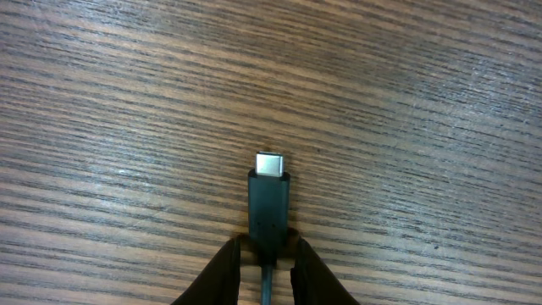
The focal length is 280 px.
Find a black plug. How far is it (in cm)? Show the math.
Location: (268, 177)
Edge pixels: (249, 228), (287, 228)
Span in the image = 287 - 249 = 38 px
Actual span ≈ 1.2 cm
Depth = focal length * actual span / span in the image = 280 * 1.2 / 38 = 8.8 cm
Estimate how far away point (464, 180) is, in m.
0.086
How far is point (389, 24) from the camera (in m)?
0.069
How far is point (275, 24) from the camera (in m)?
0.069
